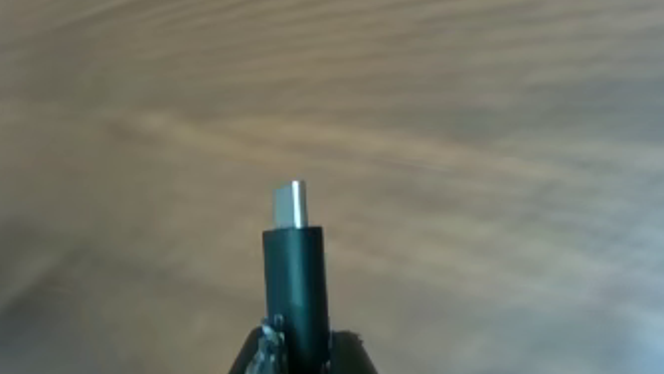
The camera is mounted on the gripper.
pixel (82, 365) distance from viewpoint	30 cm
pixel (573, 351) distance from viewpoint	19 cm
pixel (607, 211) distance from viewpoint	19 cm
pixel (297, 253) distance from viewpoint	9 cm
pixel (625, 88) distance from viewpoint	20 cm
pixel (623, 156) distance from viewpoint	20 cm
